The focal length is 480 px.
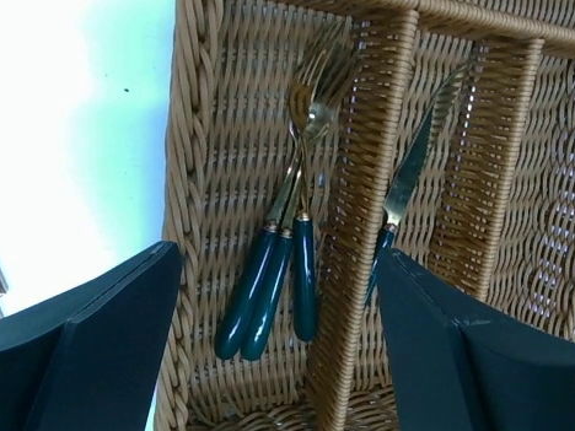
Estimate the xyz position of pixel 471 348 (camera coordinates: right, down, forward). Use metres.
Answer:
(0.028, 0.020, 0.074)

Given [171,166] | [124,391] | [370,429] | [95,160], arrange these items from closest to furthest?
[124,391] < [171,166] < [95,160] < [370,429]

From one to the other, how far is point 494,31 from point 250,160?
0.474 feet

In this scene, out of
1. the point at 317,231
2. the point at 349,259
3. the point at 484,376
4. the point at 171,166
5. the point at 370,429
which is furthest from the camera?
the point at 370,429

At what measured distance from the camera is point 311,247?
281 mm

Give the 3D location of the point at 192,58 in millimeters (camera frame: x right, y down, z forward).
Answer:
(-37, -61, 185)

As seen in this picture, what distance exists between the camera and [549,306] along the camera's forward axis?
35.3 cm

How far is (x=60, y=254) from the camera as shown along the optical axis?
250 millimetres

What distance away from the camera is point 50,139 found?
231 mm

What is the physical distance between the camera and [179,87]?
0.19m

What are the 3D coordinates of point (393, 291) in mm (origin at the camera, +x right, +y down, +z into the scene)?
(27, 20, 125)

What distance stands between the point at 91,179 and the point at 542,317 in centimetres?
32.5

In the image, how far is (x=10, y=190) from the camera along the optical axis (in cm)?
23.2

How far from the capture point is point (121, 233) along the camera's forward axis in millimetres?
258

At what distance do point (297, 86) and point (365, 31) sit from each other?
4.7cm

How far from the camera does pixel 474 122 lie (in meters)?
0.29

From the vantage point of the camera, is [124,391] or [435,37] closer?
[124,391]

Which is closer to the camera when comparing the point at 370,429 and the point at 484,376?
the point at 484,376

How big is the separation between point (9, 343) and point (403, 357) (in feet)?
0.27

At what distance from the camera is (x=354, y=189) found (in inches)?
10.38

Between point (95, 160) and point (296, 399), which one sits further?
point (296, 399)

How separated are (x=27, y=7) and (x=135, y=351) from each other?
6.95 inches

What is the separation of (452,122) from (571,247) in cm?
12.7
